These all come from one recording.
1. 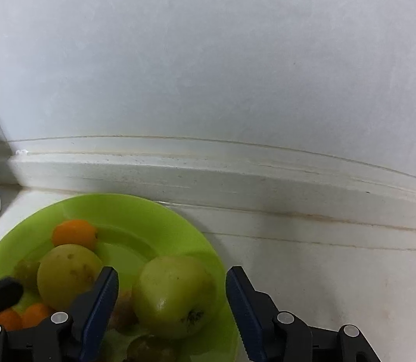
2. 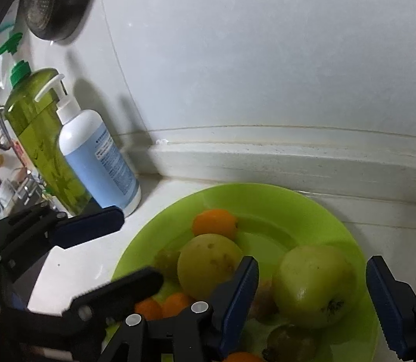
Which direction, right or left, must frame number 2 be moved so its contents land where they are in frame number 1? Left.
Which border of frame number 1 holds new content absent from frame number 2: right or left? Right.
